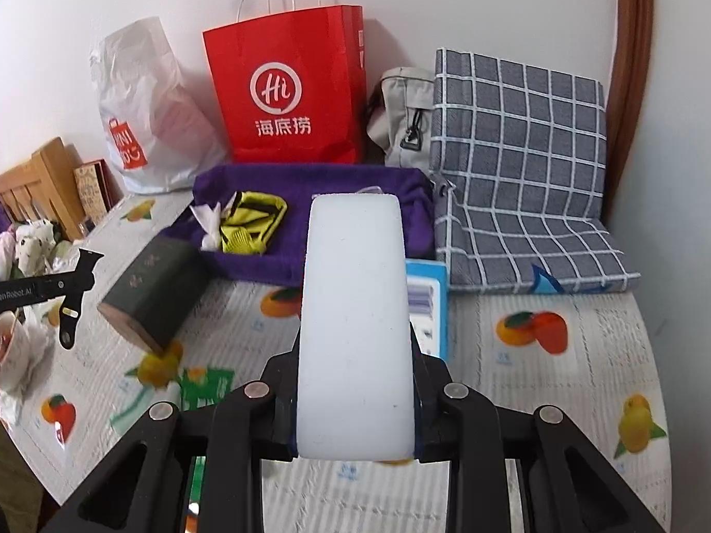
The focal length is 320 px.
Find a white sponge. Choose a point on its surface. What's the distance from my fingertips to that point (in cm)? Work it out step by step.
Where the fingertips would meet: at (359, 336), depth: about 12.9 cm
White sponge: at (354, 327), depth: about 8.5 cm
Ahead = object depth - fingertip depth = 8.5 - 12.9 = -4.4 cm
Right of the fingertips: about -0.2 cm
Down from the fingertips: about -1.5 cm
Straight-line distance = sqrt(ahead^2 + right^2 + down^2) = sqrt((-4.4)^2 + (-0.2)^2 + (-1.5)^2) = 4.7 cm
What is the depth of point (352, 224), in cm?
10.5
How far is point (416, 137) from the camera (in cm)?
44.3
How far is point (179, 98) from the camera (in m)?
0.44
